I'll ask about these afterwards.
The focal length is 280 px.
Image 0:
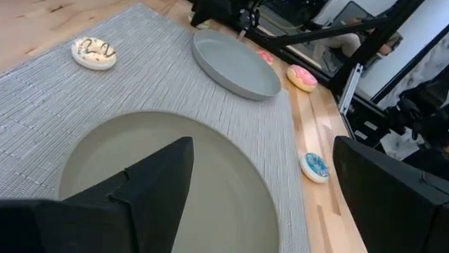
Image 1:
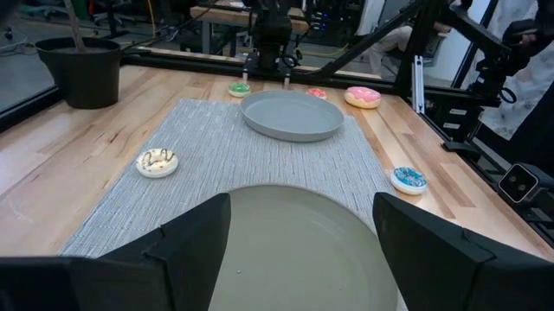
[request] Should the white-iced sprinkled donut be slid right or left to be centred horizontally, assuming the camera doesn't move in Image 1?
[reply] Right.
